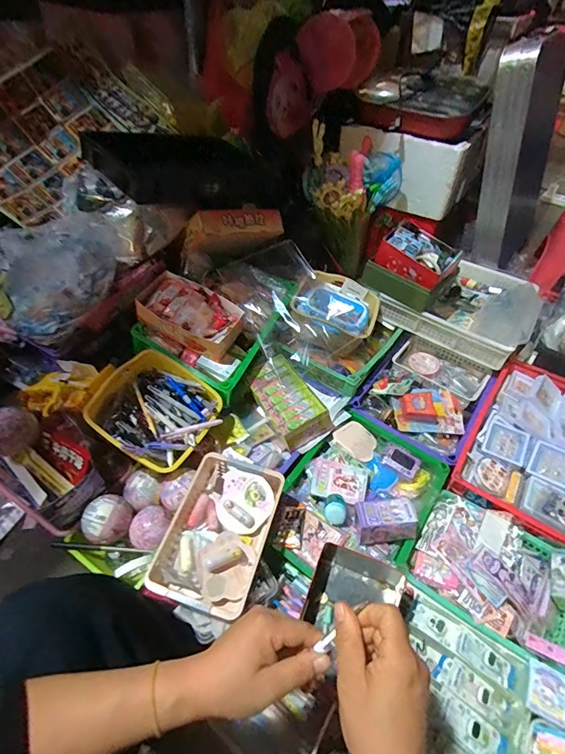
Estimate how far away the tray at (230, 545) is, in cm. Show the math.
Edges: (238, 460), (190, 608)
Physical span ≈ 29.9 cm
Span in the image = √((238 − 190)² + (608 − 460)²) = 156 px
Focal length ≈ 390 px
Depth = focal length × physical span / span in the image = 390 × 29.9 / 156 = 74.8 cm
